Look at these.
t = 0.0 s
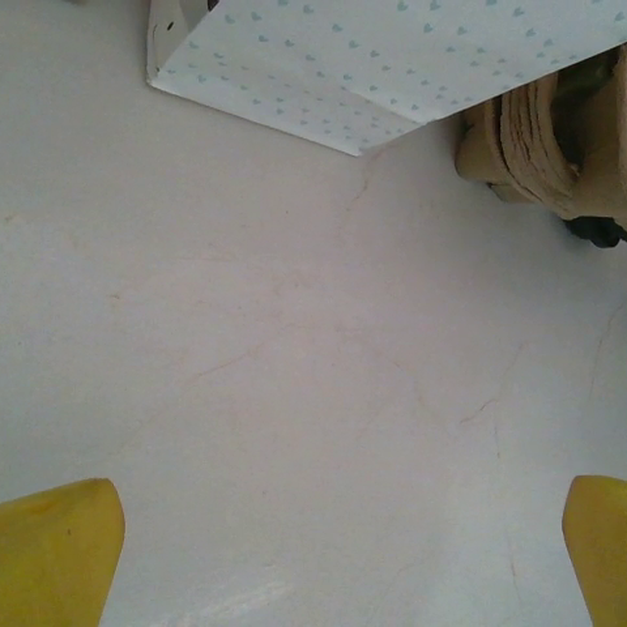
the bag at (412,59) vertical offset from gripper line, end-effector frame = Up: 0.07 m.
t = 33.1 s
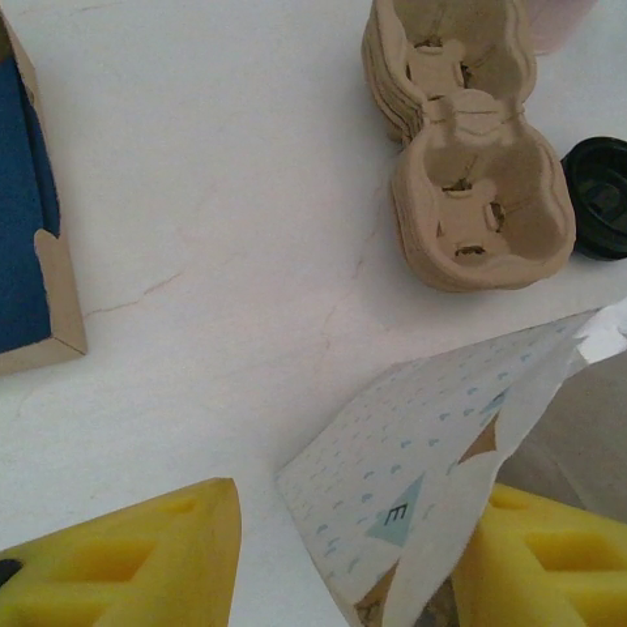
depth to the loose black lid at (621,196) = 0.39 m.
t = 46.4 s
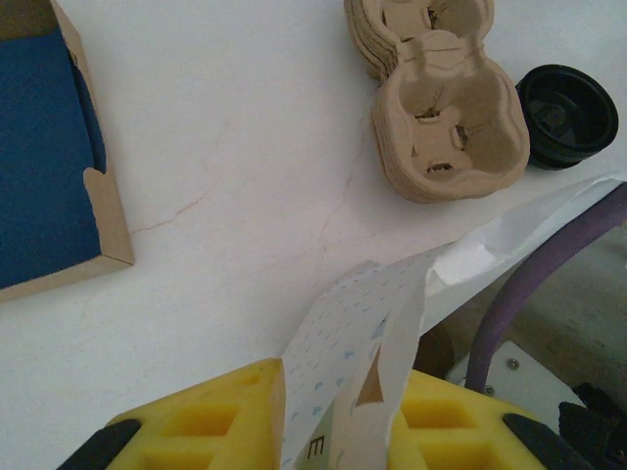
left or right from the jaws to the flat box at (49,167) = Left.
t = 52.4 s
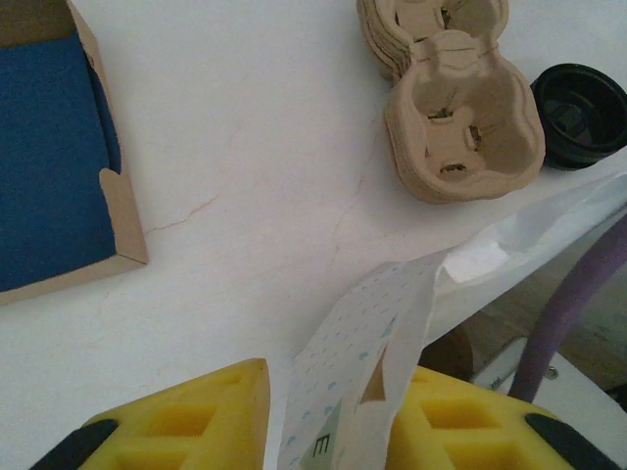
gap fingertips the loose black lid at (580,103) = 0.38 m.
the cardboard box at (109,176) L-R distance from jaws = Left: 0.14 m.
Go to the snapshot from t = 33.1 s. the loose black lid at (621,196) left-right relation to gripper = Right.
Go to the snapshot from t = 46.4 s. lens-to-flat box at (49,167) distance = 0.29 m.
